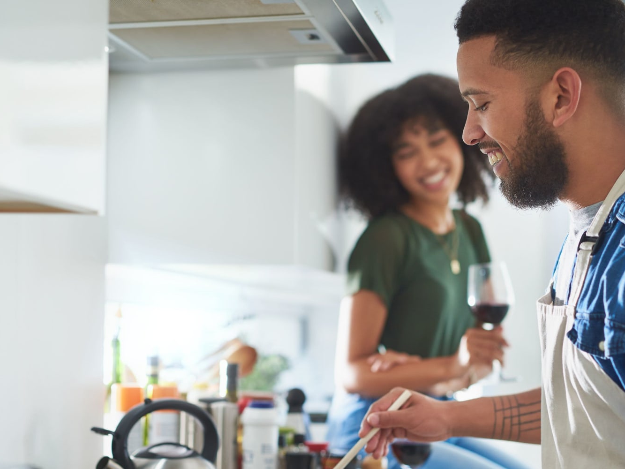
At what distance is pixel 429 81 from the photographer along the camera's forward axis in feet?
7.63

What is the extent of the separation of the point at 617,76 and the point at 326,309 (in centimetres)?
248

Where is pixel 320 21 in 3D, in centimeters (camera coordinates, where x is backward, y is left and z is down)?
(-123, -1, -33)

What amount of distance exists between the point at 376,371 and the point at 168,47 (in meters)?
0.93

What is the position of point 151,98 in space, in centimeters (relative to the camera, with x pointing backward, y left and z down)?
(-162, 33, -28)

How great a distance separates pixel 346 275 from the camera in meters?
2.16

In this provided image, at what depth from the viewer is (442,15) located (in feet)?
9.93

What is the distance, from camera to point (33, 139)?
63 centimetres

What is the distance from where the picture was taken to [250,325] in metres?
2.99

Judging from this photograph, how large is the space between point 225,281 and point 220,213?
0.59 m

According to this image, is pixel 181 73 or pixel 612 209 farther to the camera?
pixel 181 73

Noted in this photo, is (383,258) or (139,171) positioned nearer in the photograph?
(139,171)

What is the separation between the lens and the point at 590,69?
985mm

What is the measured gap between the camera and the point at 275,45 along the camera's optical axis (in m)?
1.41

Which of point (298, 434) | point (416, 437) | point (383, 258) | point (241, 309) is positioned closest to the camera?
point (416, 437)

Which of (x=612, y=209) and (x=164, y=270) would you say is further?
(x=164, y=270)

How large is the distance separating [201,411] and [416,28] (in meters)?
2.15

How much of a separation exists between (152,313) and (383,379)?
0.74 metres

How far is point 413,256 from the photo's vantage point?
6.90ft

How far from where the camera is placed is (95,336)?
4.89ft

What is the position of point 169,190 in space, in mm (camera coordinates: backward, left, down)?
(-1606, 290, -89)

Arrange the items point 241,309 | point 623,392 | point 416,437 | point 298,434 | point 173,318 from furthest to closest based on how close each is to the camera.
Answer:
point 241,309
point 173,318
point 298,434
point 416,437
point 623,392

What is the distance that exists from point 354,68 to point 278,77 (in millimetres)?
1642
